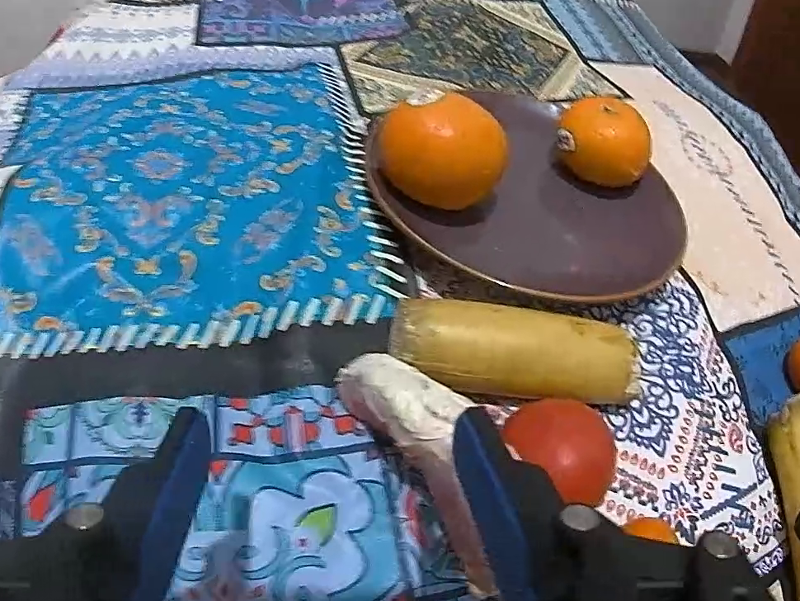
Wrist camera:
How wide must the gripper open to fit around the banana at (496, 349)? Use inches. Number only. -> 1.4
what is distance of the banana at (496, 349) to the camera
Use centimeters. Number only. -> 19.2
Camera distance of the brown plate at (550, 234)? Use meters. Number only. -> 0.258
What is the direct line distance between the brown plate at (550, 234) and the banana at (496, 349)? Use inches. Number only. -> 3.9
